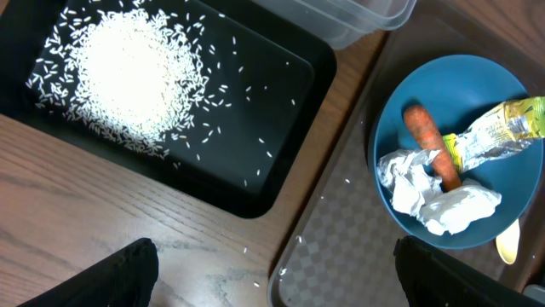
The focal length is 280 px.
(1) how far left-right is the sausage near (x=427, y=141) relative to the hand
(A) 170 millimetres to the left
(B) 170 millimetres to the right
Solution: B
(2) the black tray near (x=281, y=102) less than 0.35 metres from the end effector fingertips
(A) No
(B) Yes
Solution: B
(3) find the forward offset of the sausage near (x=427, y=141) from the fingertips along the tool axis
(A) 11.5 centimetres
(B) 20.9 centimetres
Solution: B
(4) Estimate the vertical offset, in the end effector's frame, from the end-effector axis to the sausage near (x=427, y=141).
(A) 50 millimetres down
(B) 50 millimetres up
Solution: A
